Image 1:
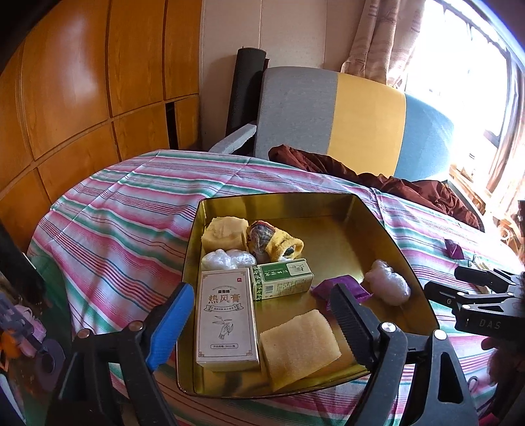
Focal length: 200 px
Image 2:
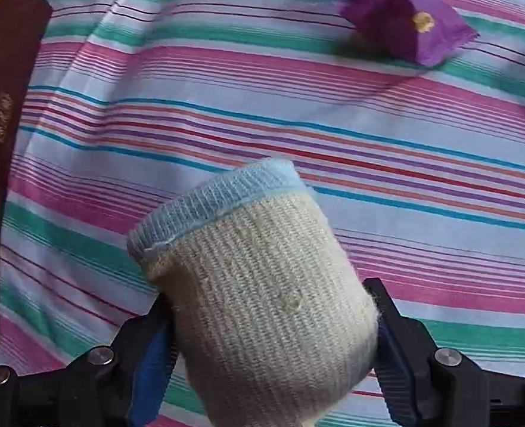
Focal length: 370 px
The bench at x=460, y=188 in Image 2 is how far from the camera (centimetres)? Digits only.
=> 15
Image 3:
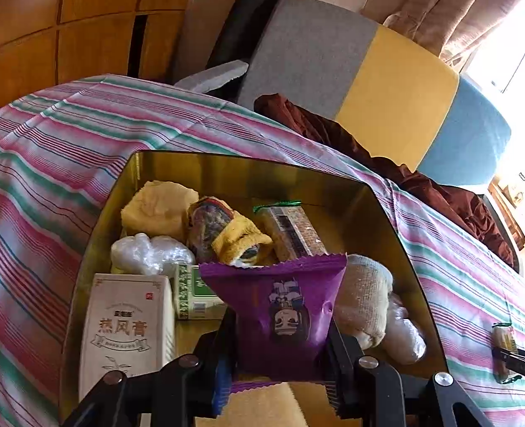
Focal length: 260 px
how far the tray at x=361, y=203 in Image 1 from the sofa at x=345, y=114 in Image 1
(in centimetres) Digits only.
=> 75
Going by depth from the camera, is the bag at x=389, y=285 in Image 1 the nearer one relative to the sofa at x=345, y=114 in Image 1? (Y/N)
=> Y
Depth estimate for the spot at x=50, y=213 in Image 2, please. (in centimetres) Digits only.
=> 18
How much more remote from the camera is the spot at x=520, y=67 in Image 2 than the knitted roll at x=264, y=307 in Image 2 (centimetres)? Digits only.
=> 8
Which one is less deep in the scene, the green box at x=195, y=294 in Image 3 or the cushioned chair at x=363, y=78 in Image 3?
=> green box
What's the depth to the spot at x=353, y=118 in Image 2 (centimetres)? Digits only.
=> 17
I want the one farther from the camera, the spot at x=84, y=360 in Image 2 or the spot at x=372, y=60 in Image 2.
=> spot at x=372, y=60 in Image 2
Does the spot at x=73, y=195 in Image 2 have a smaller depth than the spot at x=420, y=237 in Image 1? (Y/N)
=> Y
